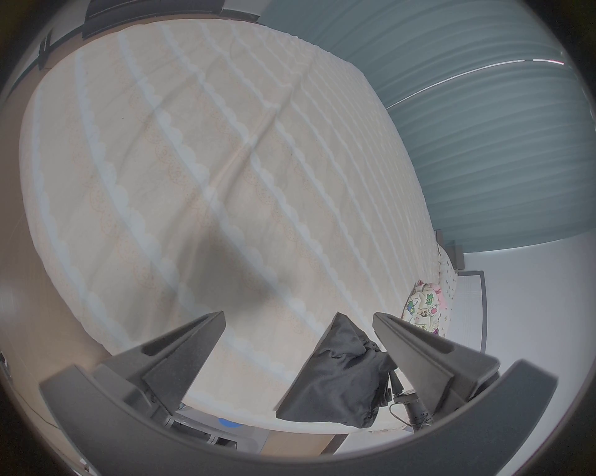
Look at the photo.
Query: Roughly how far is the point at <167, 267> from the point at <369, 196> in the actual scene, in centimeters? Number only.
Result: 38.9
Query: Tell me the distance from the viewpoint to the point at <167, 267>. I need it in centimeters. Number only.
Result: 11.4
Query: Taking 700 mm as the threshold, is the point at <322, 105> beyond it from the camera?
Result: No
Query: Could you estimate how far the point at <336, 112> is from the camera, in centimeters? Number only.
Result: 33.1
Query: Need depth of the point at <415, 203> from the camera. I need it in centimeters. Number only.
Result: 72.9
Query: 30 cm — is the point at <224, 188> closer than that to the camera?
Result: Yes
